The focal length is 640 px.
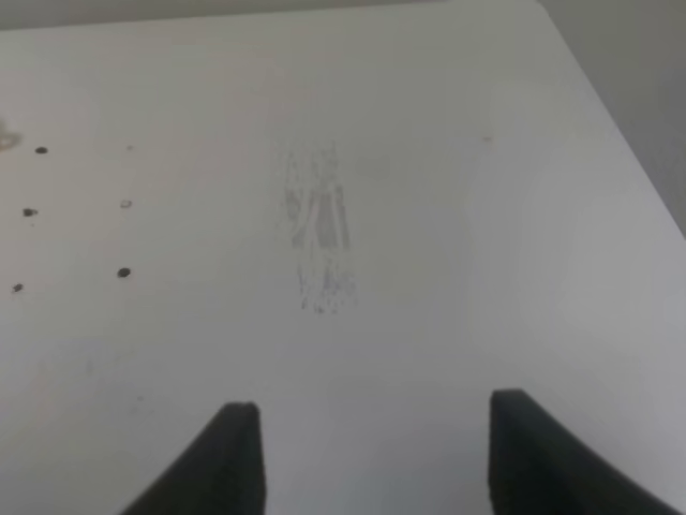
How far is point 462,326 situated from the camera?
1.376 ft

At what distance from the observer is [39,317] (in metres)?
0.43

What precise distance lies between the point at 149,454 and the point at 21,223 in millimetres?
218

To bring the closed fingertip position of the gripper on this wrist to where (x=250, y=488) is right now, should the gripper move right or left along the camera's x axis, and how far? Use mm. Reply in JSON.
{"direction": "left", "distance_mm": 20}

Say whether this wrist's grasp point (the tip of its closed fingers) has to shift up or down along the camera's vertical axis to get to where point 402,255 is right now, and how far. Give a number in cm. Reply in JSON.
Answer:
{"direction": "up", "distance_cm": 3.5}

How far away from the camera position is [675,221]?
495 mm

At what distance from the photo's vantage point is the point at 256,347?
0.41 m

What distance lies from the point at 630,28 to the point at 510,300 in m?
0.37

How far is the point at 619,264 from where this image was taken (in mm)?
454

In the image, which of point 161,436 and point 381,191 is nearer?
point 161,436

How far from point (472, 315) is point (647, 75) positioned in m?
0.36

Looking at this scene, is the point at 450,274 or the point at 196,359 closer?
the point at 196,359

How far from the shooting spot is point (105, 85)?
59.0 centimetres

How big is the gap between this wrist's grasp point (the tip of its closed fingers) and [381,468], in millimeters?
254

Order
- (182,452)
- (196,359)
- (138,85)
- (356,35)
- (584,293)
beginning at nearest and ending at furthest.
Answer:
1. (182,452)
2. (196,359)
3. (584,293)
4. (138,85)
5. (356,35)

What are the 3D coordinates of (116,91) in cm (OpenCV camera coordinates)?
(-20.1, -15.2, 58.4)

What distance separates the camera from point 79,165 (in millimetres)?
520

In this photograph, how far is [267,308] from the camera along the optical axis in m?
0.43

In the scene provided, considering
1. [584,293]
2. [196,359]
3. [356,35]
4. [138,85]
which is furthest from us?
[356,35]

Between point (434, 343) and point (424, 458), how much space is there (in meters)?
0.08

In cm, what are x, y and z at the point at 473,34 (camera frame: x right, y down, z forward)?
(13.0, -22.3, 64.2)

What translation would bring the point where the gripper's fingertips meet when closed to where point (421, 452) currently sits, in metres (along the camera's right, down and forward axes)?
(0.041, 0.076, 0.245)

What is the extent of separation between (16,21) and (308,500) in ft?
1.90

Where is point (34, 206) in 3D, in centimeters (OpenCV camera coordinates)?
(-23.0, -4.1, 49.0)

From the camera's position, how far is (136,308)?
0.43 metres

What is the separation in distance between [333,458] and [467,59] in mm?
412

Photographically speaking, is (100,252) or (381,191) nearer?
(100,252)
